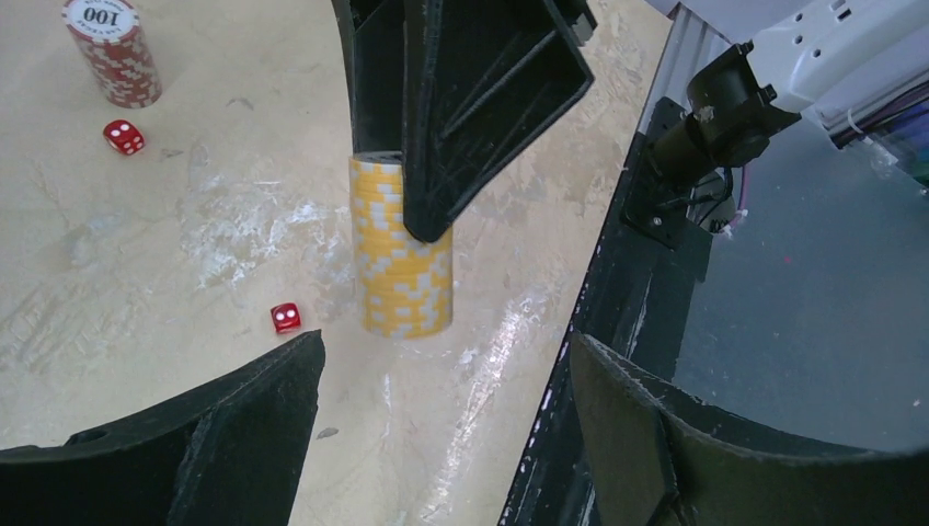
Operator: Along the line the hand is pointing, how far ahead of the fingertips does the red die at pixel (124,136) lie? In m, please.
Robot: About 0.206 m.
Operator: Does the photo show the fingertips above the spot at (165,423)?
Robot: Yes.
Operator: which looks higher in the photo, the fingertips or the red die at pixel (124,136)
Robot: In the photo, the red die at pixel (124,136) appears higher than the fingertips.
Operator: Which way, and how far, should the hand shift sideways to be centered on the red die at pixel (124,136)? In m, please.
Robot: 0.235 m to the left, more or less.
